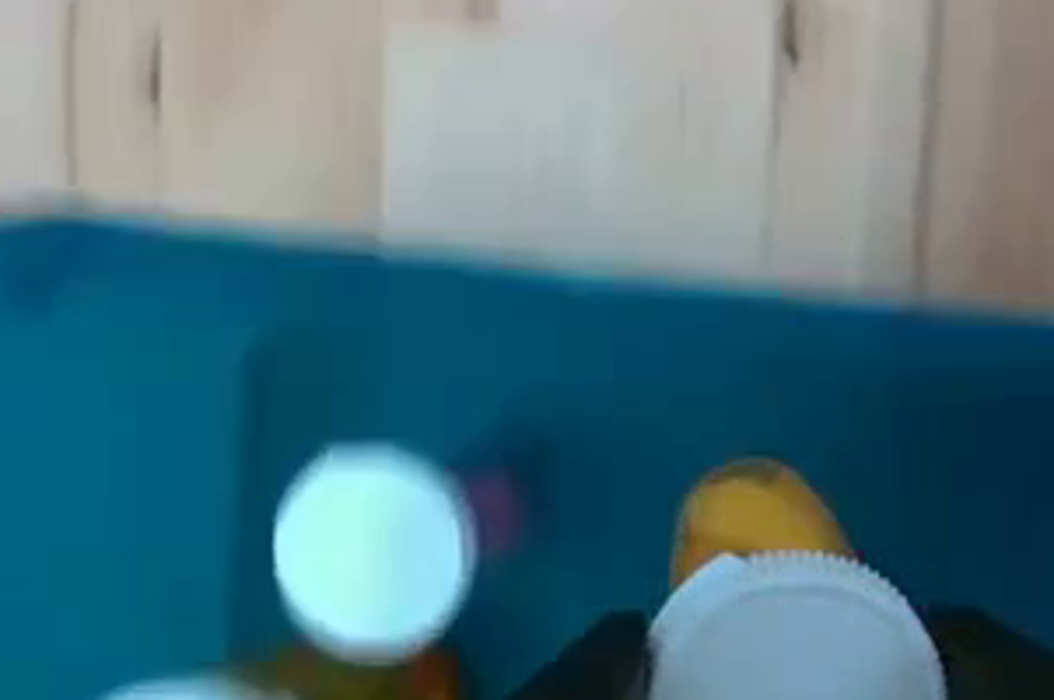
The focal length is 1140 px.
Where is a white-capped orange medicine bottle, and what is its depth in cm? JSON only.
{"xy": [789, 691], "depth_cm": 9.6}
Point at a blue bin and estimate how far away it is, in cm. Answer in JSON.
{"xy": [75, 418], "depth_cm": 17.2}
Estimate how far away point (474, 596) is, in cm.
21.4
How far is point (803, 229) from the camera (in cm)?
19.9
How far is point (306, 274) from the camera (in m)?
0.15
